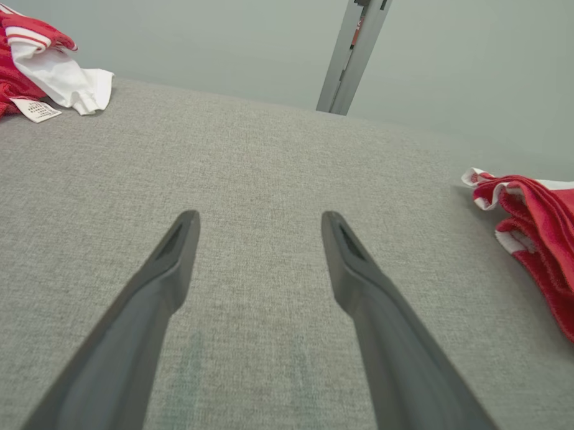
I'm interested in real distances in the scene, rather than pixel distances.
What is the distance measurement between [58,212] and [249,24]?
53.6 centimetres

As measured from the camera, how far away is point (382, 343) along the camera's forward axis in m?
0.069

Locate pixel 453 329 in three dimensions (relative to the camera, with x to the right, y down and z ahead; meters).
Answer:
(0.094, 0.065, 0.184)

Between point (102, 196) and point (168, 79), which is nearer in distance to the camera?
point (102, 196)

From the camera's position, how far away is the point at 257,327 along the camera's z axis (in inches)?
6.07

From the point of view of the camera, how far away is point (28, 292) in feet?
0.442

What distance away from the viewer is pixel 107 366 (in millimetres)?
55

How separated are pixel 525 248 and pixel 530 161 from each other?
9.57 inches

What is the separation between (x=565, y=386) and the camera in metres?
0.177

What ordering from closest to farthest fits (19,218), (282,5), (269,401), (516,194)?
(269,401) → (19,218) → (516,194) → (282,5)

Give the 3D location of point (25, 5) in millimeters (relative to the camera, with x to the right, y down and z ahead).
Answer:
(-485, -393, 477)

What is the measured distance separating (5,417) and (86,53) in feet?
2.201

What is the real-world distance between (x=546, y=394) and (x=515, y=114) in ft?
2.556

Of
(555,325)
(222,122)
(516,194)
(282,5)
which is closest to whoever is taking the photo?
(555,325)

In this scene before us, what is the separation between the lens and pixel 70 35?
1.712ft

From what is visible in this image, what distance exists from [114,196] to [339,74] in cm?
58.5

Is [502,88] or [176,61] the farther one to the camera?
[502,88]

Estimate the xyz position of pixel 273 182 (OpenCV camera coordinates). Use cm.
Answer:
(-1.0, -2.6, 23.9)

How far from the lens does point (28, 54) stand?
0.219 m

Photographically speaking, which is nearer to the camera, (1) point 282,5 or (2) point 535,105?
(1) point 282,5

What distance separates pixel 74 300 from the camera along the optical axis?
138 mm

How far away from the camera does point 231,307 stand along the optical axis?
0.517 ft

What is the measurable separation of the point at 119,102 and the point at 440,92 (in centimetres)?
67.3
